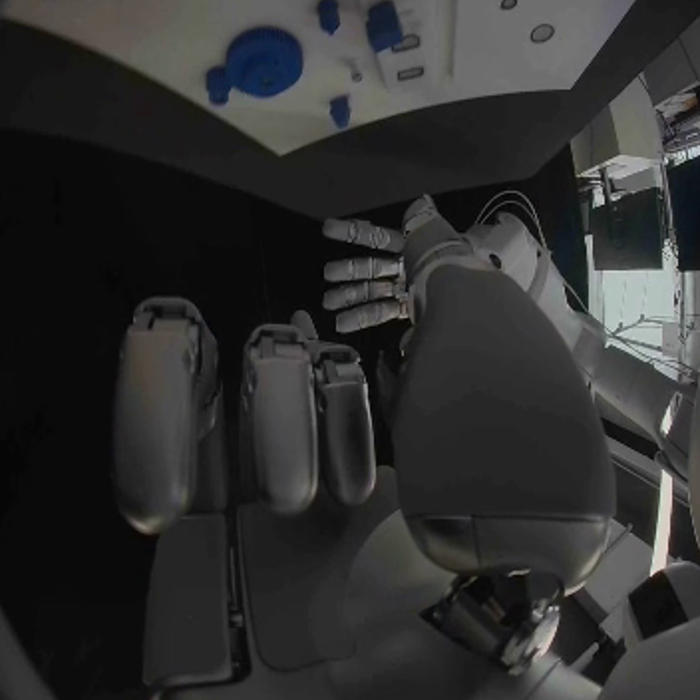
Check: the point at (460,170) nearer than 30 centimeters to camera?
No.
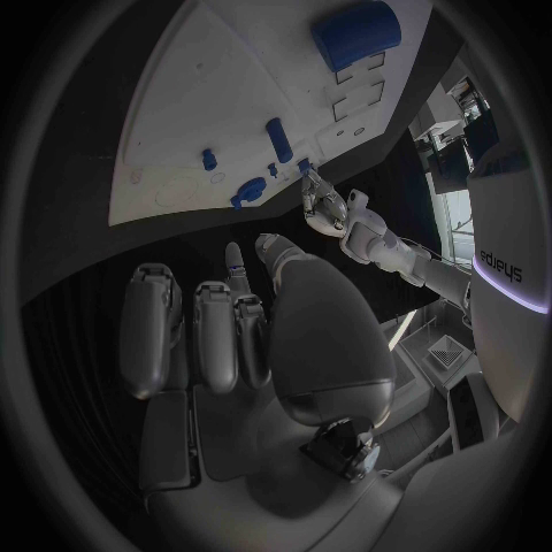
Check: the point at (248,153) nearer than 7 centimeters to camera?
No.
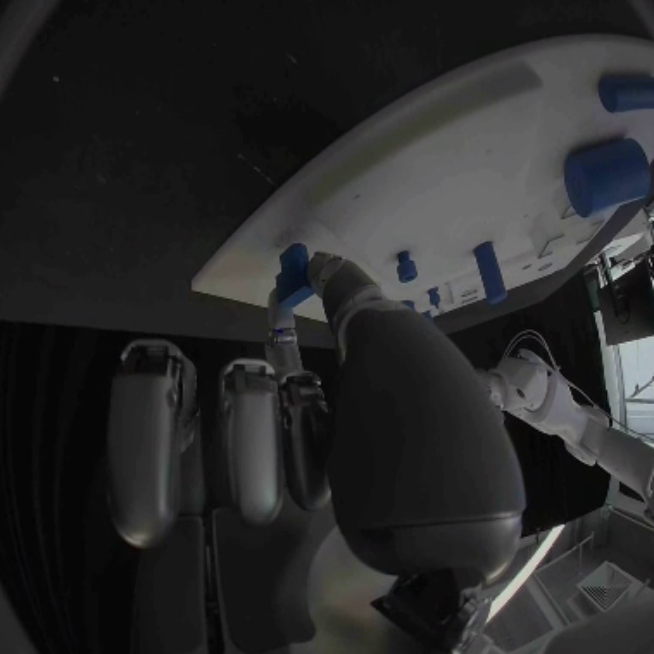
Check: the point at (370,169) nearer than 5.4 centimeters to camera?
No.
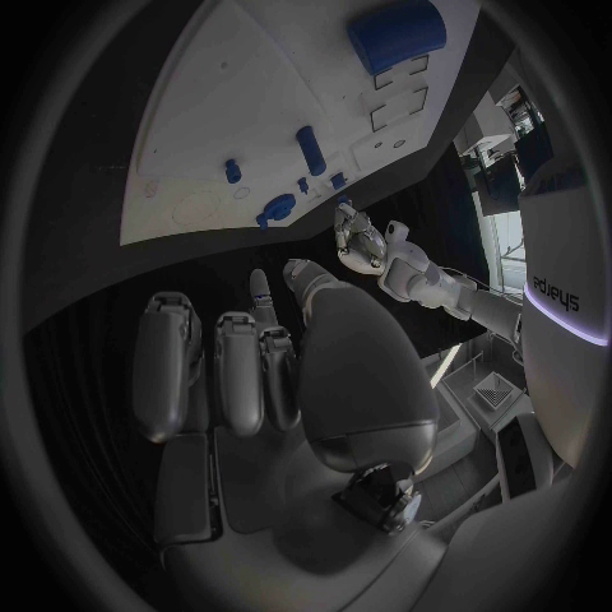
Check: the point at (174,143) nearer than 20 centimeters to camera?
Yes.
